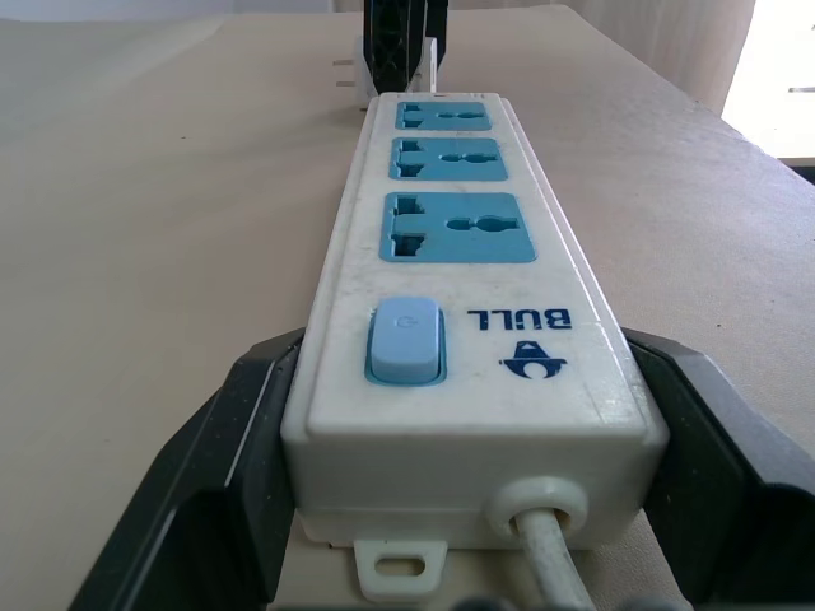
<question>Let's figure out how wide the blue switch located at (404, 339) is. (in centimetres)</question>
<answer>1.3 centimetres.</answer>
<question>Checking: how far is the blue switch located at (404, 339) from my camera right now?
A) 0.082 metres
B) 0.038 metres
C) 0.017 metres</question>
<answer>A)</answer>
